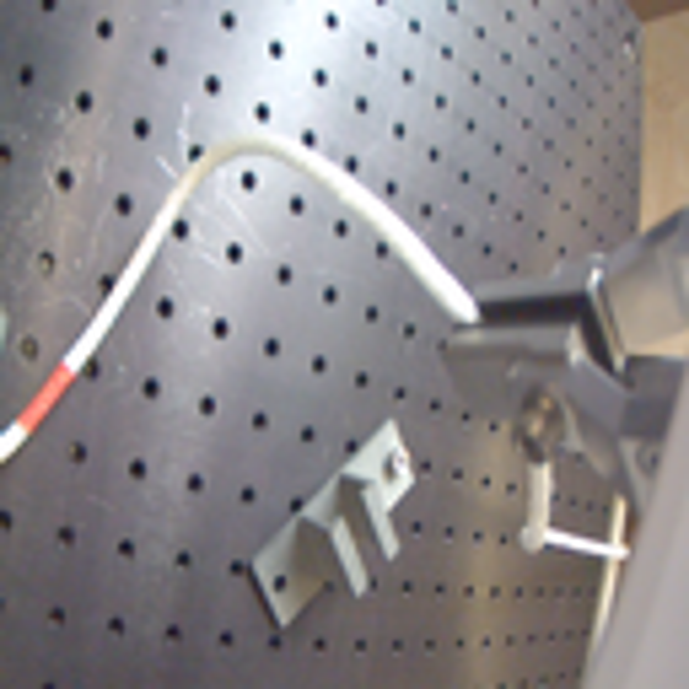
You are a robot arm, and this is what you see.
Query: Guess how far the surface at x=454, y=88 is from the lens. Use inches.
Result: The depth is 12.0 inches.
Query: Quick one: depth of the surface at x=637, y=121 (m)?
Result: It's about 0.447 meters away.
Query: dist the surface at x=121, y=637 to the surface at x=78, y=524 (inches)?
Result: 1.6 inches or so.
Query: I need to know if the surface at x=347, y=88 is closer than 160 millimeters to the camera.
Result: No.
